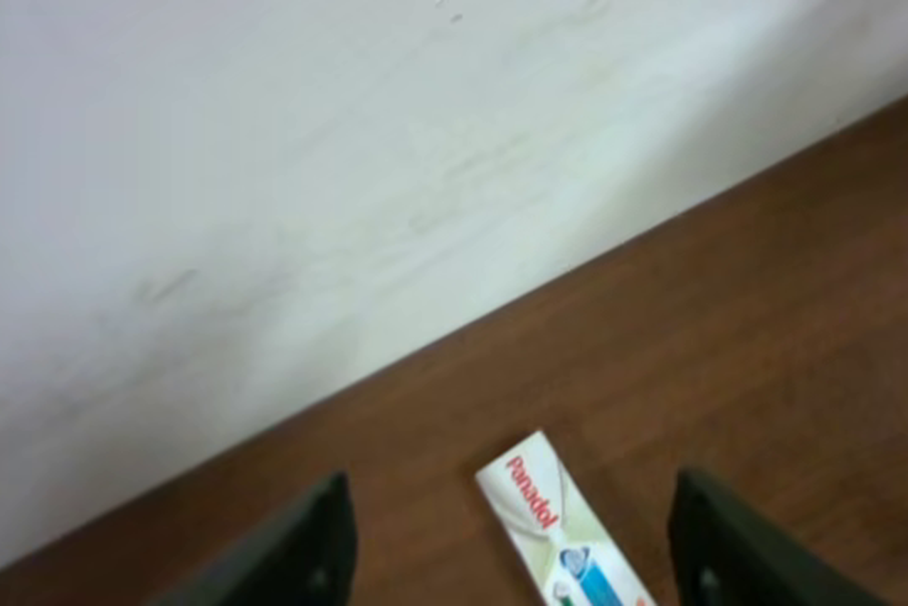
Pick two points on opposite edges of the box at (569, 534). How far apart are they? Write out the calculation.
Real size ≈ 4.9 cm
Endpoints: (525, 564), (596, 517)
Apparent size = √((596 - 525)² + (564 - 517)²) = 85 px
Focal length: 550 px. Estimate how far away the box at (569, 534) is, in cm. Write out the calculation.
Distance from the camera = focal length · real size / apparent size = 550 · 4.9 / 85 = 31.7 cm
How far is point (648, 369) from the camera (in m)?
0.39
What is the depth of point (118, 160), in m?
0.26
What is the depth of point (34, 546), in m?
0.47
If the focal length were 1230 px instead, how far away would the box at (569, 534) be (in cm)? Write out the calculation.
Distance from the camera = focal length · real size / apparent size = 1230 · 4.9 / 85 = 70.9 cm
